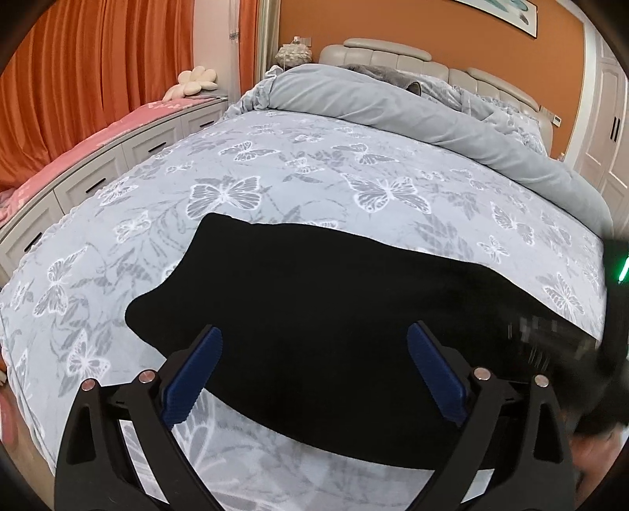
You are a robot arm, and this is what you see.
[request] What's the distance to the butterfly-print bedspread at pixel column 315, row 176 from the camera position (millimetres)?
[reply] 417 millimetres.
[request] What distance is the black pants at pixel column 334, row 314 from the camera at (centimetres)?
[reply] 19.3 centimetres.
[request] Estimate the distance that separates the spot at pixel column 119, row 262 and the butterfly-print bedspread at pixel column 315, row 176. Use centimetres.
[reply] 34.4 centimetres.
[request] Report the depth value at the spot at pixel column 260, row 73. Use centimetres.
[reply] 144.2 centimetres.
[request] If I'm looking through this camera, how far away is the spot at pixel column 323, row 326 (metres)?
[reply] 0.186 metres.
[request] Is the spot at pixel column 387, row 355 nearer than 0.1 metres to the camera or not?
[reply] Nope.
